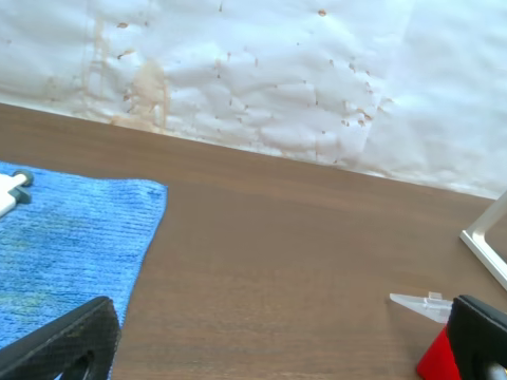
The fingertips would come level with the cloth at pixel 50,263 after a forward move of 154 millimeters.
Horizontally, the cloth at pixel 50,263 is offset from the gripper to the left.
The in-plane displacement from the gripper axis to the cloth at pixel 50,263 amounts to 207 millimeters left and 115 millimeters down.
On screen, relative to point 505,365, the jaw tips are higher.
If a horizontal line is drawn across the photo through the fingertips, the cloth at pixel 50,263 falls above it.
